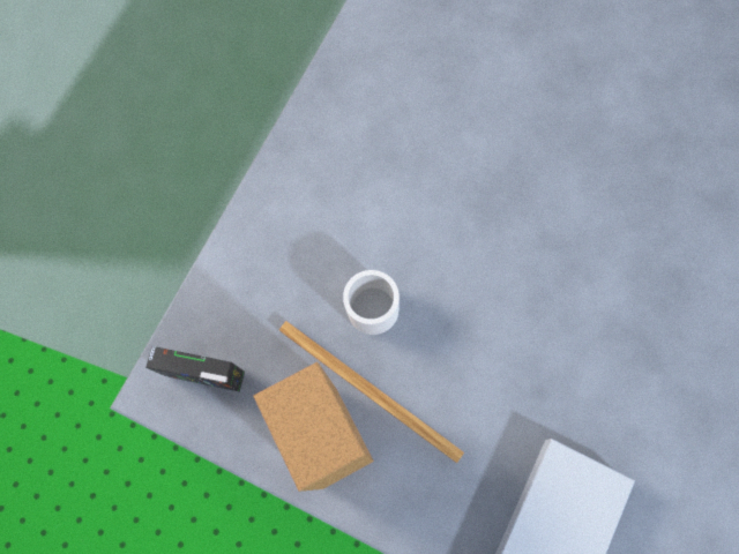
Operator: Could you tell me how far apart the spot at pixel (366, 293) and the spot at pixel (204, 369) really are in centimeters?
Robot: 14
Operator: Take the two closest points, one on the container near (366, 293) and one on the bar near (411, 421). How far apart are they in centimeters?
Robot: 3
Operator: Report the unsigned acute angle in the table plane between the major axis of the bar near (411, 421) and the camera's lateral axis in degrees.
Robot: 37
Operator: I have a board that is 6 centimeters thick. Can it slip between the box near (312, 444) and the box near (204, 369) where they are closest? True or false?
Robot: false
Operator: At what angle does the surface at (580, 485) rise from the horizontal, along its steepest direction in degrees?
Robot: 0
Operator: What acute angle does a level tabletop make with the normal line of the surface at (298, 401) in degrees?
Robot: 90
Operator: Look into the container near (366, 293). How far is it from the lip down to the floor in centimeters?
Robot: 4
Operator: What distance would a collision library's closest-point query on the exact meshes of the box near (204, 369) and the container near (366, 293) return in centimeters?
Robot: 9
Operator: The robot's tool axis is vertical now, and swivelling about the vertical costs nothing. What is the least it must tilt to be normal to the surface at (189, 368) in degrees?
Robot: 1
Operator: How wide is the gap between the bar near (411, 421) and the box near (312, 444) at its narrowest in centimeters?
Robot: 1
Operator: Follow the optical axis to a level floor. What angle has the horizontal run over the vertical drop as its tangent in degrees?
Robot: 17
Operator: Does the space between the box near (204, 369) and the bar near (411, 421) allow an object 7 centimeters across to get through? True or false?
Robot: false
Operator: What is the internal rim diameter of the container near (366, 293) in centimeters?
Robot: 3
